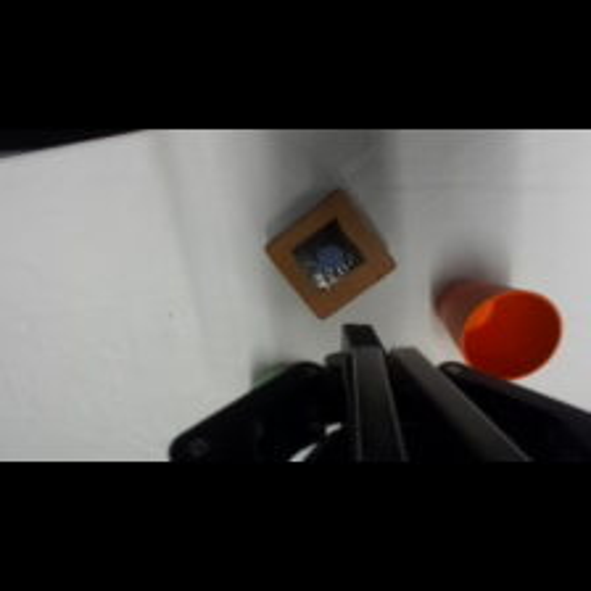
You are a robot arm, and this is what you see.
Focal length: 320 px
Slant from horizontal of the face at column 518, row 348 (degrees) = 82 degrees
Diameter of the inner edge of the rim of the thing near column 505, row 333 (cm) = 7.7 centimetres
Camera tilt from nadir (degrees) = 16 degrees
